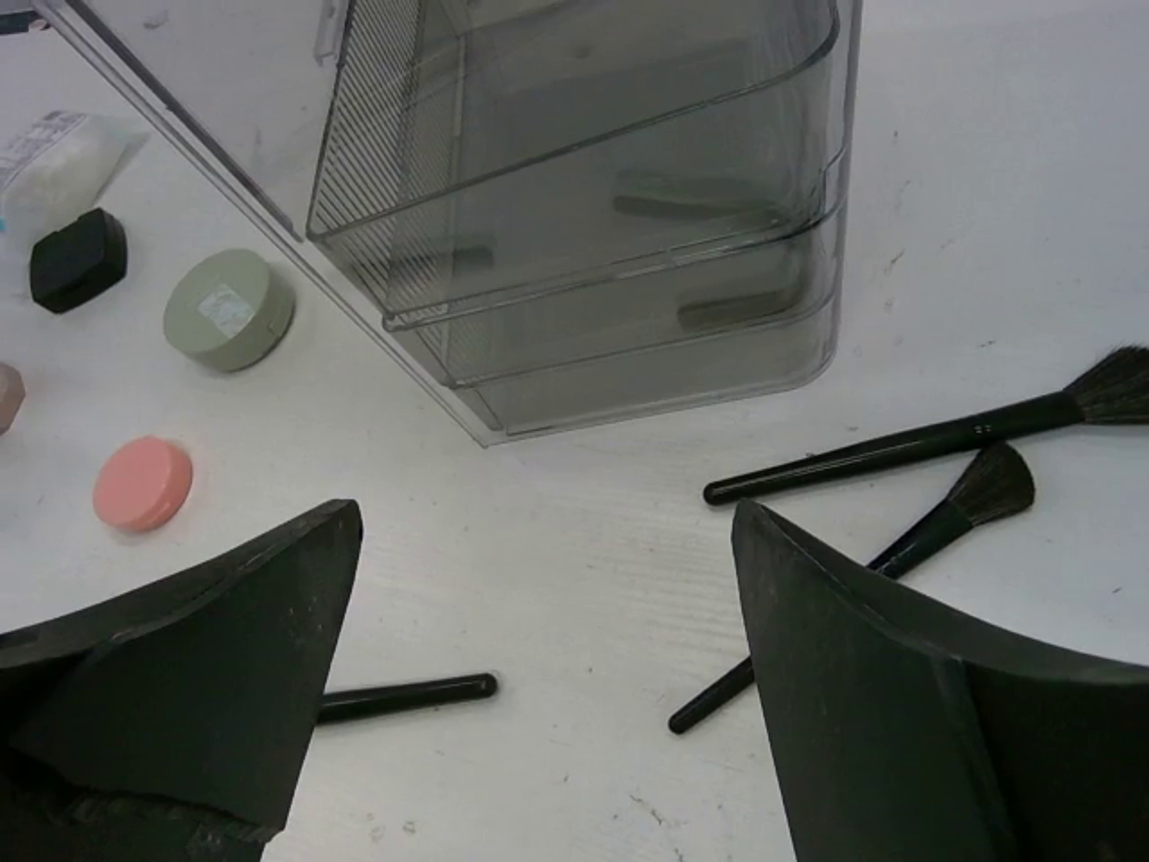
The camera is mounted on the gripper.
With the camera held level facing north, which way from centre lies the round pink compact at [146, 480], west or east?
West

Swinging the camera right or left would put the round pink compact at [146, 480] farther from the centre of view. Which is it?
Right

If this photo were printed as a transparency, would the round grey-green compact at [228, 309] appear on the left or right when viewed face-up?
Left

